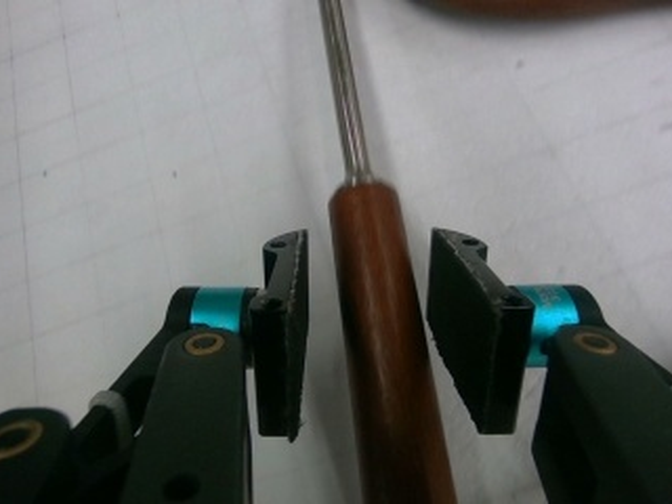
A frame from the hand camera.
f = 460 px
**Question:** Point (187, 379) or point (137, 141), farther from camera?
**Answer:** point (137, 141)

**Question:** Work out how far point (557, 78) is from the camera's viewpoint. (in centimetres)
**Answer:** 13.9 centimetres

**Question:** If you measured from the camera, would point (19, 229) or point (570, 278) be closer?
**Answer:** point (570, 278)

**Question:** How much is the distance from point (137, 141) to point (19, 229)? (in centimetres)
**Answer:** 5.0 centimetres

